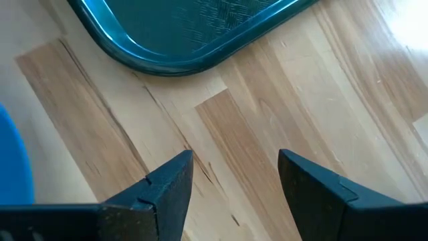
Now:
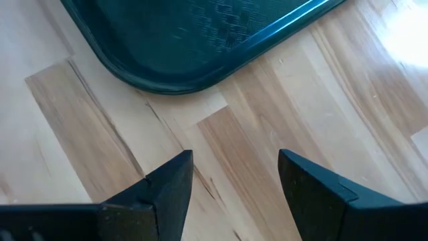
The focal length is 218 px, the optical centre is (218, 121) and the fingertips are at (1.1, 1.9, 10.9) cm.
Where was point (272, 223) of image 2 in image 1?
[270, 209]
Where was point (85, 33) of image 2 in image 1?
[77, 10]
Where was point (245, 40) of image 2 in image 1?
[246, 21]
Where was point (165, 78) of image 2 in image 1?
[162, 59]
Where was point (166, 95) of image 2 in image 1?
[163, 77]
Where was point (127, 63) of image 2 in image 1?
[123, 43]
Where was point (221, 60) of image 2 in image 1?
[221, 41]
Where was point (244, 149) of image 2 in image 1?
[243, 134]
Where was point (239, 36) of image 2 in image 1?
[239, 16]
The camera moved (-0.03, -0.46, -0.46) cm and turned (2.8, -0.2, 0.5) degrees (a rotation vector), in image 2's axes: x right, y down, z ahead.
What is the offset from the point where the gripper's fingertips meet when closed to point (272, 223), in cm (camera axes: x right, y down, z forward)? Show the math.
Same point in image 1: (270, 209)
Lens distortion: small
Without the rotation = (270, 209) rotated by (-2.8, 0.2, -0.5) degrees = (273, 221)
Parallax in y = 221 - 223 = -2 px, too small to triangulate
Depth ~ 17.6 cm
Right of the camera ~ 4.4 cm
Down from the camera ~ 8.4 cm
Offset = (right, down, depth) - fingertips = (4.4, 8.4, 17.6) - (1.1, 1.9, 10.9) = (3.3, 6.5, 6.7) cm
Is that point where the fingertips would close? no
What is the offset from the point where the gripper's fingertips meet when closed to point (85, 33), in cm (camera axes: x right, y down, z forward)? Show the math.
Same point in image 1: (77, 10)
Lens distortion: small
Without the rotation = (77, 10) rotated by (-2.8, 0.2, -0.5) degrees = (80, 25)
Parallax in y = 25 - 33 = -8 px, too small to triangulate
Depth ~ 17.0 cm
Right of the camera = (x - centre x) * depth / focal length = (85 - 218) * 17.0 / 218 = -10.4 cm
Down from the camera = (y - centre y) * depth / focal length = (33 - 121) * 17.0 / 218 = -6.9 cm
Offset = (right, down, depth) - fingertips = (-10.4, -6.9, 17.0) - (1.1, 1.9, 10.9) = (-11.5, -8.8, 6.1) cm
Is that point where the fingertips would close? no
